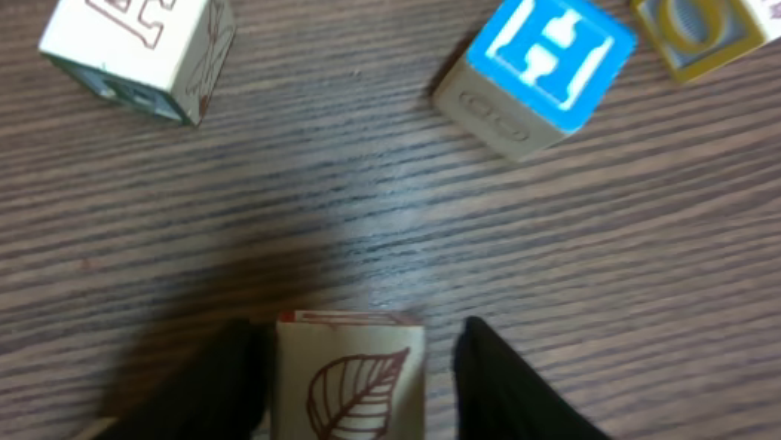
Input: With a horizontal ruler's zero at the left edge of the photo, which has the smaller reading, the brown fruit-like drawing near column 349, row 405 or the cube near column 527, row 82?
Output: the brown fruit-like drawing
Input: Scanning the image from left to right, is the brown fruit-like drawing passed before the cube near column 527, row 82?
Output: yes
